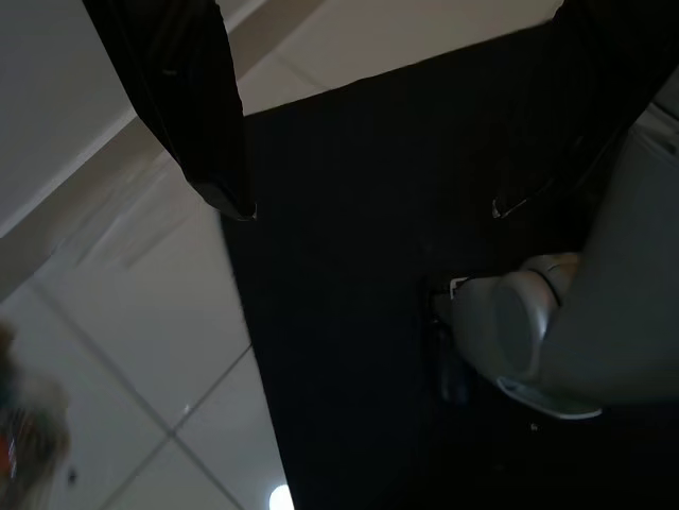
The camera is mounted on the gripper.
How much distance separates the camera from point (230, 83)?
85 mm
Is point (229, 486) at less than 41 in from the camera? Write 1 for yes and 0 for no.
1
